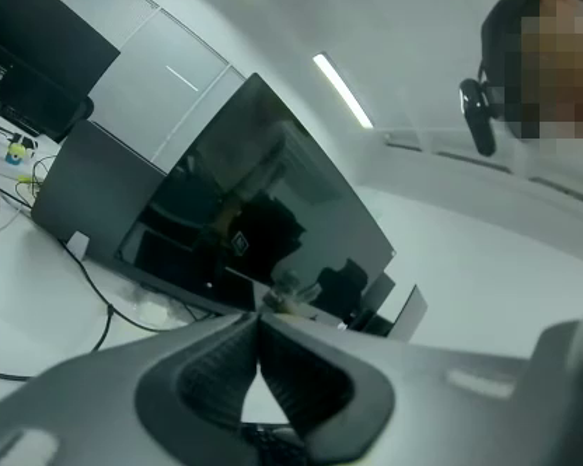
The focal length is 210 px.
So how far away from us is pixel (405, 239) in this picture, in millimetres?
2854mm from the camera.
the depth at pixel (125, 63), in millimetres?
Depth: 1501mm.
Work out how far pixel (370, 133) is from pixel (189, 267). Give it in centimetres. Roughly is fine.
About 446cm.
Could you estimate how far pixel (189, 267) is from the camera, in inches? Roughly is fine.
Depth: 13in.
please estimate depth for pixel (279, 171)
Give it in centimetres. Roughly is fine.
34cm or so.
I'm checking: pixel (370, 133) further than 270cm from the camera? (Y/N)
Y
